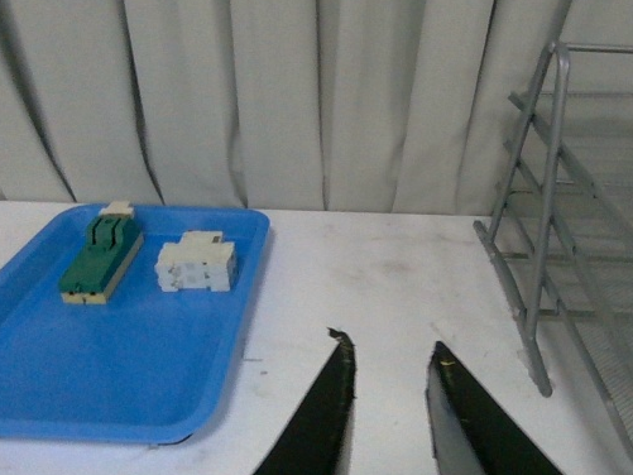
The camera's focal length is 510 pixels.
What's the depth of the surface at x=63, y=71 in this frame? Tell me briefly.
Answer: The camera is separated from the surface at x=63, y=71 by 583mm.
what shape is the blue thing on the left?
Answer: Rectangular with rounded corners
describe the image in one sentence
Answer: A two-fingered gripper reaches over a white tabletop holding a blue tray with a green and a white block-like part in it, with a grey wire rack on the right and a pale curtain behind.
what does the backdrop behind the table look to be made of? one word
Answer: Fabric
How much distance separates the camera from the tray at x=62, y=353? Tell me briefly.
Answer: The estimated depth of the tray at x=62, y=353 from the camera is 476mm.
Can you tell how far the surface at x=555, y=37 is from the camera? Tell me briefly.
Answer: Relative to the camera, the surface at x=555, y=37 sits at a depth of 531mm.
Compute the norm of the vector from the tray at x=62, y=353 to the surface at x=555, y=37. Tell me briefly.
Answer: The estimated distance from the surface at x=555, y=37 to the tray at x=62, y=353 is 594mm.
